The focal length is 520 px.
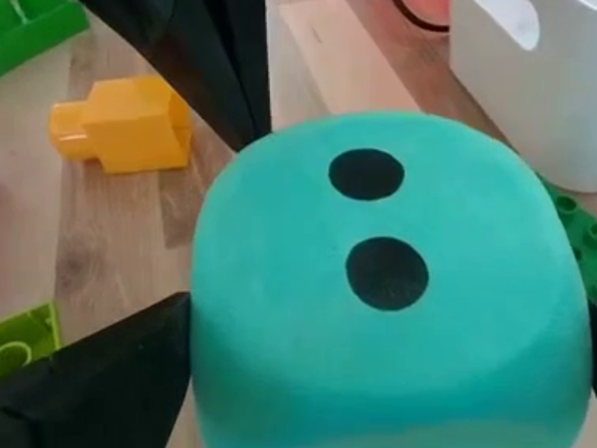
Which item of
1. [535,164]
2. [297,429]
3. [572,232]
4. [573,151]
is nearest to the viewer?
[297,429]

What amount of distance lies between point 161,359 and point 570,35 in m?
0.162

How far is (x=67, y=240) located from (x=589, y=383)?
0.200 metres

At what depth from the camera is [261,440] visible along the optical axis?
9.6 centimetres

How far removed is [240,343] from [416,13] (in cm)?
28.2

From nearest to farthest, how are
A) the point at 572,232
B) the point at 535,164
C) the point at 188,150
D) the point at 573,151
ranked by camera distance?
the point at 572,232
the point at 573,151
the point at 535,164
the point at 188,150

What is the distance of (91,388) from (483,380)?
0.065m

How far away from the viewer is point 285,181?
0.376 ft

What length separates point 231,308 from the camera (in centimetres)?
10.1

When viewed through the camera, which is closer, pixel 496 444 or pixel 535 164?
pixel 496 444

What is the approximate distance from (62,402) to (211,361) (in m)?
0.035

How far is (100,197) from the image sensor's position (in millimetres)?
237

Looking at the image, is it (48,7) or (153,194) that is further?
(48,7)

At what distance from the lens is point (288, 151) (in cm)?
11.9

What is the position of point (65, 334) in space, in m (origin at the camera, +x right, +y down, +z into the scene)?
(-0.083, 0.040, 0.192)

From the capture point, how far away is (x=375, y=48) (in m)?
0.298

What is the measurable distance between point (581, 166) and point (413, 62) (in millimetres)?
120

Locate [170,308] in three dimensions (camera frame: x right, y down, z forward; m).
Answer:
(-0.024, 0.016, 0.099)

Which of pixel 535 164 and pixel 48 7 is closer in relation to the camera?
pixel 535 164

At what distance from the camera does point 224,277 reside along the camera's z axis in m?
0.105

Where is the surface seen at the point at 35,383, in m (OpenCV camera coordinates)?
(-0.034, 0.021, 0.070)

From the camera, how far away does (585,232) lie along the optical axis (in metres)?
0.170

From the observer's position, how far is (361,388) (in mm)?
92
